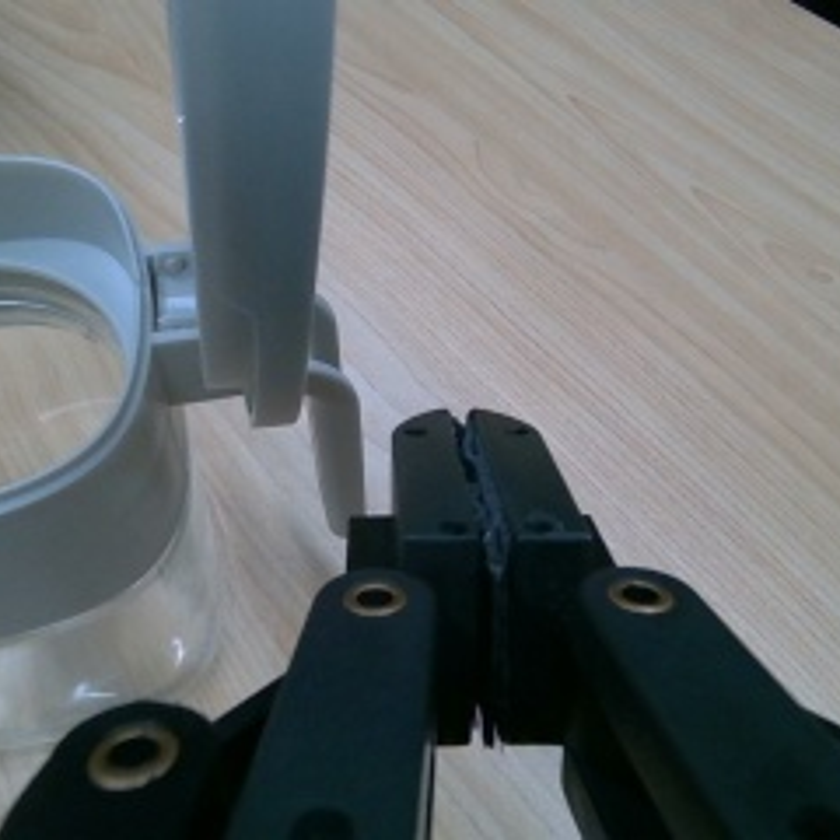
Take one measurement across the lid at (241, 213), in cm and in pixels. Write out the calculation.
True size ≈ 1.4 cm
Opposite edges: (190, 213), (320, 213)
Apparent size = 320 − 190 = 130 px
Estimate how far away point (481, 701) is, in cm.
8.4
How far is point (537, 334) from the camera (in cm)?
25.9
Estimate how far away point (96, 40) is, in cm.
34.3
